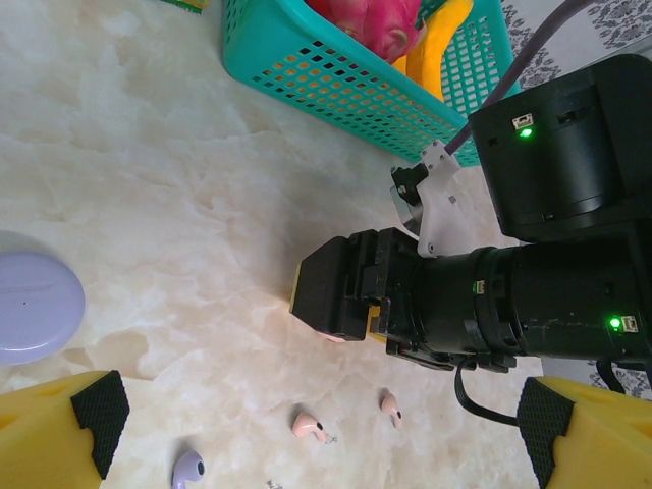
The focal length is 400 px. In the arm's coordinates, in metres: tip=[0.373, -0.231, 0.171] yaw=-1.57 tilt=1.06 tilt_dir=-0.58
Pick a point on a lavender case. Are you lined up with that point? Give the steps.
Lavender case: at (31, 306)
Where the gripper would land if it went straight down: (102, 393)
Error right in the picture ≈ -0.042 m
Error up in the picture ≈ 0.034 m
Picture right, in the arm's axes = (cos(yaw), sin(yaw)) = (cos(-1.57), sin(-1.57)) = (0.001, -1.000)
Picture up, in the arm's axes = (-sin(yaw), cos(yaw)) = (1.000, 0.001)
Move = error right × picture right + error up × picture up = -0.042 × (0.001, -1.000) + 0.034 × (1.000, 0.001) = (0.034, 0.042) m
Target = tip + move = (0.373, -0.231) + (0.034, 0.042) = (0.407, -0.189) m
Distance to move = √(0.034² + 0.042²) = 0.054 m
Lined up (within 0.02 m)? 0.054 ≥ 0.02, so no
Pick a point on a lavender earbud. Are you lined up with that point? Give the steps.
Lavender earbud: at (186, 469)
Where the gripper would land if it went straight down: (102, 393)
Error right in the picture ≈ 0.044 m
Error up in the picture ≈ -0.037 m
Picture right, in the arm's axes = (cos(yaw), sin(yaw)) = (cos(-1.57), sin(-1.57)) = (0.001, -1.000)
Picture up, in the arm's axes = (-sin(yaw), cos(yaw)) = (1.000, 0.001)
Move = error right × picture right + error up × picture up = 0.044 × (0.001, -1.000) + (-0.037) × (1.000, 0.001) = (-0.037, -0.044) m
Target = tip + move = (0.373, -0.231) + (-0.037, -0.044) = (0.336, -0.275) m
Distance to move = √((-0.037)² + (-0.044)²) = 0.057 m
Lined up (within 0.02 m)? 0.057 ≥ 0.02, so no
